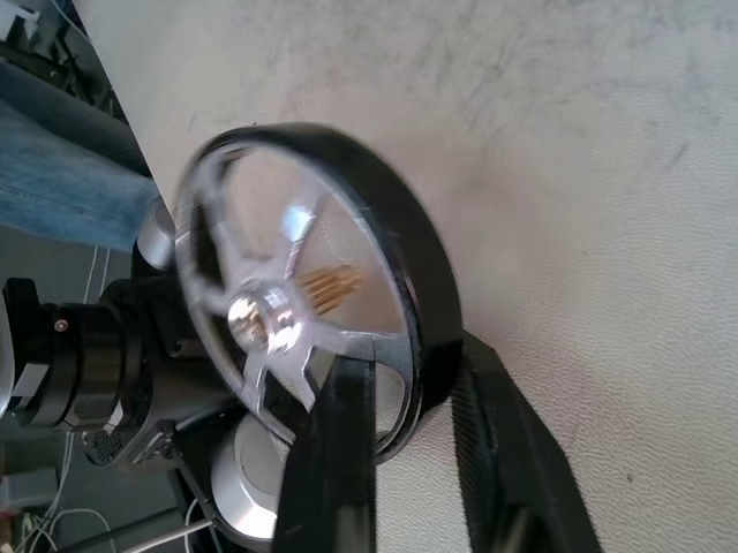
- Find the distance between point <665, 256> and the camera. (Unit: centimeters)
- Point <665, 256> sits about 9.0 centimeters away.
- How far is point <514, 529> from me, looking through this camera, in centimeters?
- Close to 6.1 centimeters.
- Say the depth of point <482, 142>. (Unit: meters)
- About 0.116 meters from the camera.
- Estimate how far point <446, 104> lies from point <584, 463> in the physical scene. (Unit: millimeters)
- I get 94 millimeters.
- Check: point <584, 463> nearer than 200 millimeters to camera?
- Yes
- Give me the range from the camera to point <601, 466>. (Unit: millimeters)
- Roughly 91 millimeters from the viewpoint.
